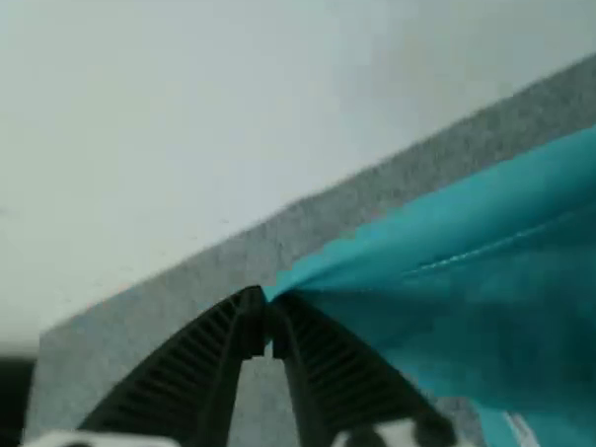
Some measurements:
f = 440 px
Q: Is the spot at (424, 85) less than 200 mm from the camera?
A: Nope
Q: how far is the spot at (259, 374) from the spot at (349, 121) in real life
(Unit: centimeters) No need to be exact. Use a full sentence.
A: A straight line from the spot at (349, 121) to the spot at (259, 374) would be 24 cm long.
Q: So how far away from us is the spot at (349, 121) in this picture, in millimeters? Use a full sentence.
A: The distance from the camera to the spot at (349, 121) is 412 mm.
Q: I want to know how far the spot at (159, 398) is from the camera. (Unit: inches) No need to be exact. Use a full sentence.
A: The estimated depth of the spot at (159, 398) from the camera is 3 in.
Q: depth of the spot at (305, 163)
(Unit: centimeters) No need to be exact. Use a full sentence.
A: The spot at (305, 163) sits 44 cm from the camera.
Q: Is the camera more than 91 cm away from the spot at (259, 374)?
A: Nope
